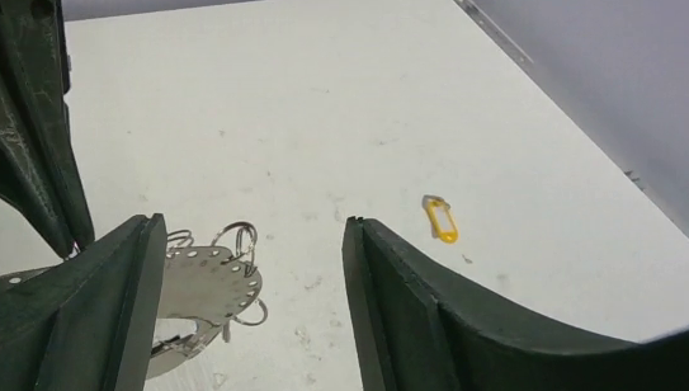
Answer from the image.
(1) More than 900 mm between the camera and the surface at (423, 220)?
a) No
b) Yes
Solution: a
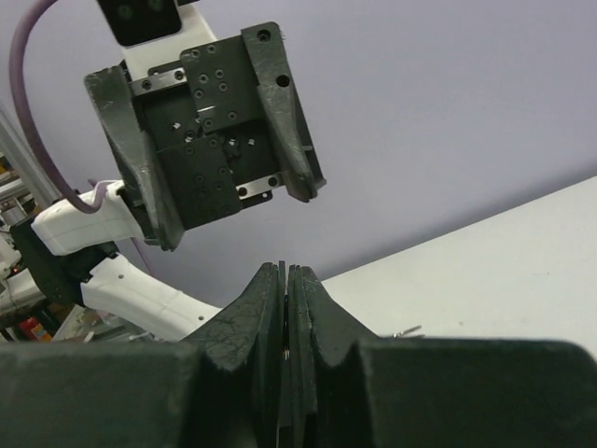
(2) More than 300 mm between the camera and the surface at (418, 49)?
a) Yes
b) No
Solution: a
